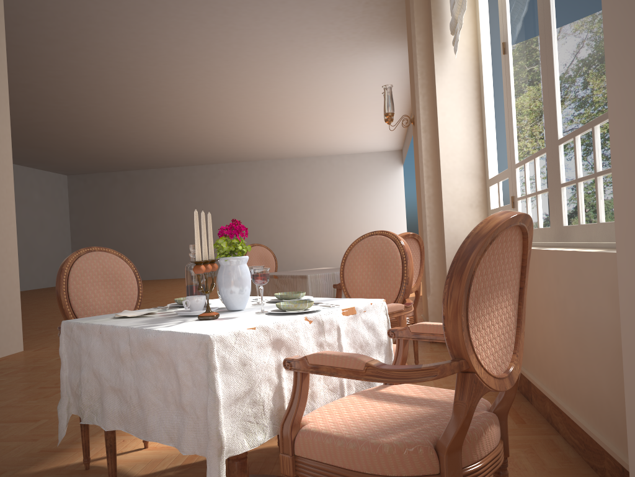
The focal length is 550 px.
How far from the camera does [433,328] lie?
1628 mm

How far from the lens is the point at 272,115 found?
1292 cm

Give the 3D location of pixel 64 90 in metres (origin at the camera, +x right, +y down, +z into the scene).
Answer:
(-4.66, -2.84, 10.11)

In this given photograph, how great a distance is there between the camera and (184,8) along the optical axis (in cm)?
703

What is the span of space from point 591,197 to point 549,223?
0.59 metres

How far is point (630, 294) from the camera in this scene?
33.3 inches

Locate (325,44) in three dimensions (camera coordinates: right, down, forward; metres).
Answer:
(0.13, -3.13, 8.57)

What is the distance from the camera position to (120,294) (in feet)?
8.12

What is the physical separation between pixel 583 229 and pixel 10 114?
480 inches

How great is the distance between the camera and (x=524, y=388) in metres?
2.94

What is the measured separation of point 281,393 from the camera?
4.85 ft

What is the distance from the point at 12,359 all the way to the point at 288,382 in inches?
177

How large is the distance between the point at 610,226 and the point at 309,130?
43.4 feet

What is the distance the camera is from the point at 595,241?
225 cm

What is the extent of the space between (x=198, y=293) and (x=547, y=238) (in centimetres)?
193

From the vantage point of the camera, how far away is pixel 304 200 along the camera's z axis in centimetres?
1929

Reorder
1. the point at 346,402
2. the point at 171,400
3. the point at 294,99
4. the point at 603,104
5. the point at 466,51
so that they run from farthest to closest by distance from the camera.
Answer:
the point at 294,99
the point at 466,51
the point at 603,104
the point at 346,402
the point at 171,400

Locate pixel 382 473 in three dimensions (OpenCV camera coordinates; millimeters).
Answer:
(143, 503, 1214)

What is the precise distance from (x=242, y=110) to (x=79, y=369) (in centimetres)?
1119

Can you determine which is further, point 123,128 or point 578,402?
point 123,128

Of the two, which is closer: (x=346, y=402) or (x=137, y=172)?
(x=346, y=402)

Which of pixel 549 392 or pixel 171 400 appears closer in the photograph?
pixel 171 400

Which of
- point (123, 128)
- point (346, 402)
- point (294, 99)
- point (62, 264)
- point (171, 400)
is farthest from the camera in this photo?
point (123, 128)
